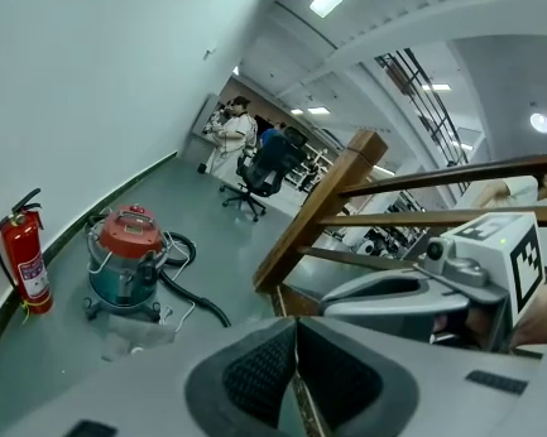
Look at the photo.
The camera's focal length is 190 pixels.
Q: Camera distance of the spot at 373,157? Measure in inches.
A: The spot at 373,157 sits about 38.4 inches away.
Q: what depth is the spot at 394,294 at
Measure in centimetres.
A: 11.1 centimetres.
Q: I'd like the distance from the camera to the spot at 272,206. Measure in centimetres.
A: The camera is 326.2 centimetres from the spot at 272,206.
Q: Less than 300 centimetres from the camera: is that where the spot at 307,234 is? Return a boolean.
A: True
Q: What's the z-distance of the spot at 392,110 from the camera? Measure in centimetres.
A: 260.2 centimetres, roughly.
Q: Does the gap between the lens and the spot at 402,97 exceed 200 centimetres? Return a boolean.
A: True
